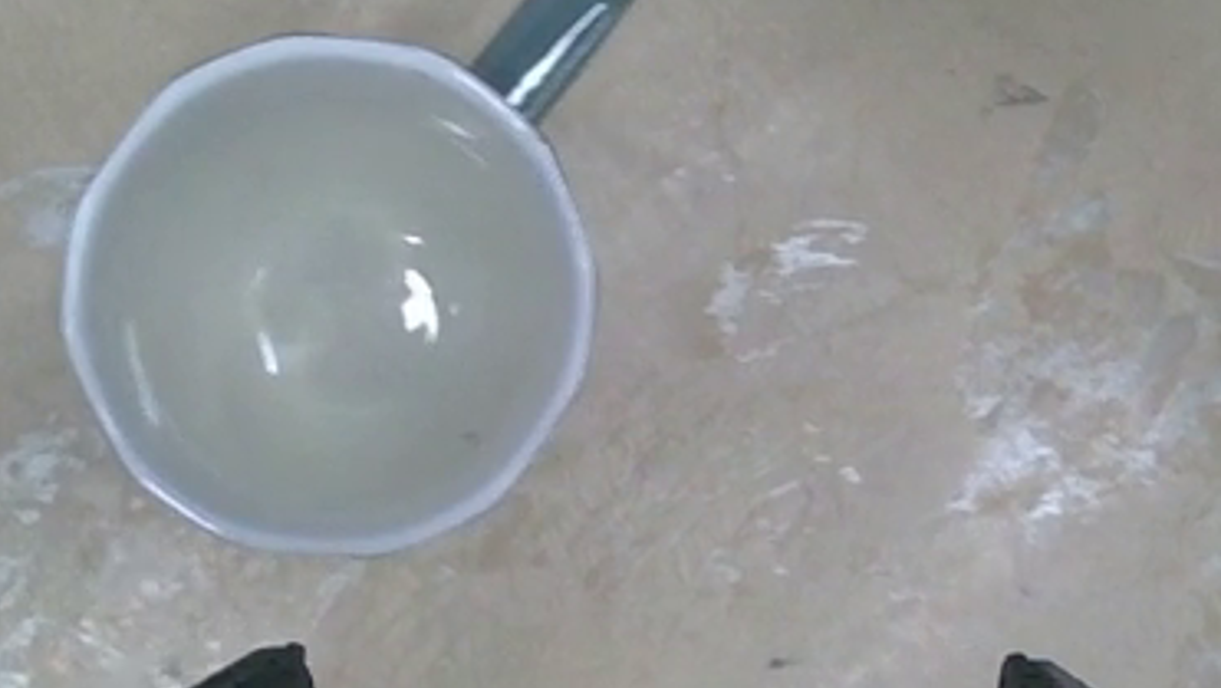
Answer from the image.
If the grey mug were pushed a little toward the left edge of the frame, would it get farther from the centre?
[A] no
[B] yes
B
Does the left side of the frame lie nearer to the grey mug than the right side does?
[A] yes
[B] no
A
